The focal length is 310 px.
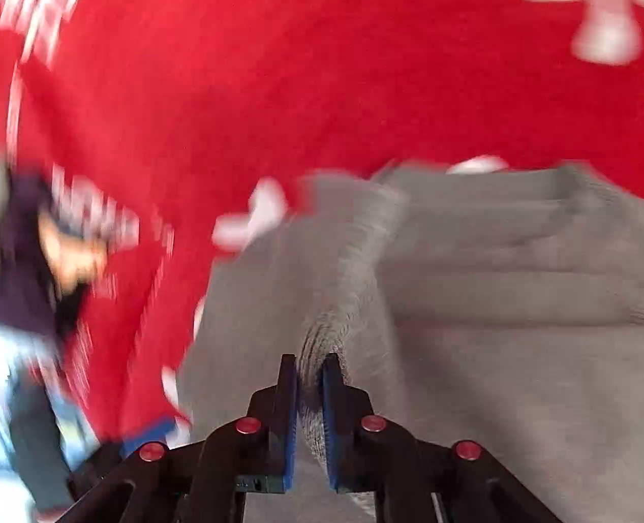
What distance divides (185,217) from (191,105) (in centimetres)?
20.2

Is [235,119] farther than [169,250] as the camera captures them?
No

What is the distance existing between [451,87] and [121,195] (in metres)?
0.512

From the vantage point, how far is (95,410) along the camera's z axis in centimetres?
51.0

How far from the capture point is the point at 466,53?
13.1 cm

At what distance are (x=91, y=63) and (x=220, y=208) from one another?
0.770ft

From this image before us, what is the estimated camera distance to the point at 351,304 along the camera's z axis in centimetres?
13.2

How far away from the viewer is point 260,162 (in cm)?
26.7

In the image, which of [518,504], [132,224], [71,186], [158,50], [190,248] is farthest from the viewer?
[132,224]

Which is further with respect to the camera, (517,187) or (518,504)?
(517,187)

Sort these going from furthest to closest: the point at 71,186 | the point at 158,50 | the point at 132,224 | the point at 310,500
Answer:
1. the point at 132,224
2. the point at 71,186
3. the point at 158,50
4. the point at 310,500

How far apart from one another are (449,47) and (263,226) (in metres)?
0.217

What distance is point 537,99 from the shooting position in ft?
0.434

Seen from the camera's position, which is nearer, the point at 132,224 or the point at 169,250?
the point at 169,250

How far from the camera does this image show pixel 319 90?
0.616ft

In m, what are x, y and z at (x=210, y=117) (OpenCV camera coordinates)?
(-0.093, -0.125, 0.237)

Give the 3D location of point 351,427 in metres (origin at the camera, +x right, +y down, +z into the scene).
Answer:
(0.008, 0.044, 0.076)

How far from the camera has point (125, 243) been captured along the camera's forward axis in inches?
24.31

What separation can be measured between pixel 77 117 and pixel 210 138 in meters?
0.247

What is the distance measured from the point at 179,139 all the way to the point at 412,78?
22.4 cm

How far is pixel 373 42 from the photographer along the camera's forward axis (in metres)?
0.147

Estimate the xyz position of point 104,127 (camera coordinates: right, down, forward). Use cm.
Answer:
(-26.5, -17.4, 29.6)

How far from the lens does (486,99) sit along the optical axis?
15.0 cm
